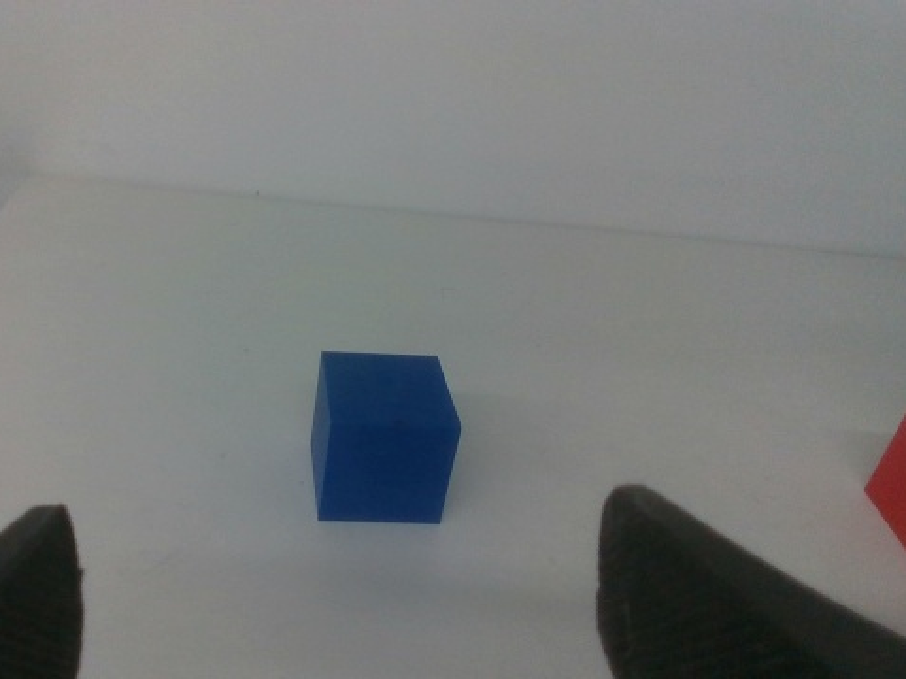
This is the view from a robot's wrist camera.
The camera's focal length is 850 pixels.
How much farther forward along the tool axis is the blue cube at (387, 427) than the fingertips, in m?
Approximately 0.181 m.
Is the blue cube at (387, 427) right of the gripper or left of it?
Right.
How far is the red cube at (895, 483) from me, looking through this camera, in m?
Approximately 0.367 m.
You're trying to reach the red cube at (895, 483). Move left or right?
Right.
